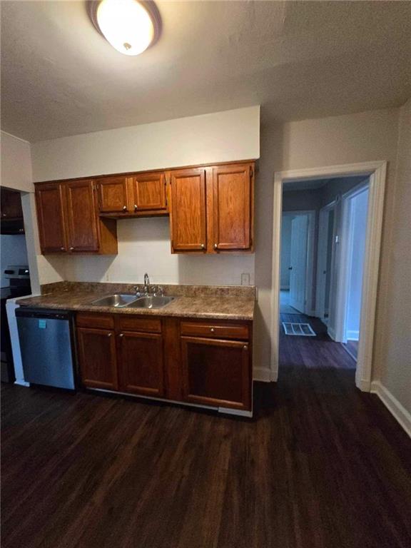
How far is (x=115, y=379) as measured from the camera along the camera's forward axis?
2178 mm

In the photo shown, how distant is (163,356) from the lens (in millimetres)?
2033

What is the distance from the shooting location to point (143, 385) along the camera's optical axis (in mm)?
2115

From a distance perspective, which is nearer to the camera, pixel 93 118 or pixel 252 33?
pixel 252 33

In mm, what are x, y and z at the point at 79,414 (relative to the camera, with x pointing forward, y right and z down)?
(2053, -1156, 1287)

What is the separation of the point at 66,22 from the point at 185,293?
2.11 meters

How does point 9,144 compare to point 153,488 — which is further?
point 9,144

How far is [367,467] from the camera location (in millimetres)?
1507

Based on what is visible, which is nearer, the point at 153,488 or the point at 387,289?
the point at 153,488

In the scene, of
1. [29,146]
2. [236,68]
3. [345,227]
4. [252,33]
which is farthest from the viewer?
[345,227]

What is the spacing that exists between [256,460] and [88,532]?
1.05m

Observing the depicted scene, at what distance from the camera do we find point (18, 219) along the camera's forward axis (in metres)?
2.77

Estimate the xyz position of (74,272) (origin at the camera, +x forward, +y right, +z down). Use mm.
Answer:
(2939, -1721, -23)

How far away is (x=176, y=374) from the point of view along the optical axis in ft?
6.59

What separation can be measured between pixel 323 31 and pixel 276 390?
2.77 metres

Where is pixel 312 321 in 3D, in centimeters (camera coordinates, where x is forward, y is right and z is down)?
(436, 209, 92)

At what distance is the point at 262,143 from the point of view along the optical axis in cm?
226

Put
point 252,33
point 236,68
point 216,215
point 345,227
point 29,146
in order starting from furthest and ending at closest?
1. point 345,227
2. point 29,146
3. point 216,215
4. point 236,68
5. point 252,33

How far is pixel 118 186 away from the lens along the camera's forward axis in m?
2.31

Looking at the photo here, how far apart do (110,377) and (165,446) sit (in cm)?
86

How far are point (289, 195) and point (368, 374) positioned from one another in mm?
3598

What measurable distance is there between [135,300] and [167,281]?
1.34 ft

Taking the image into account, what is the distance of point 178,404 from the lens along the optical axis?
6.90 ft
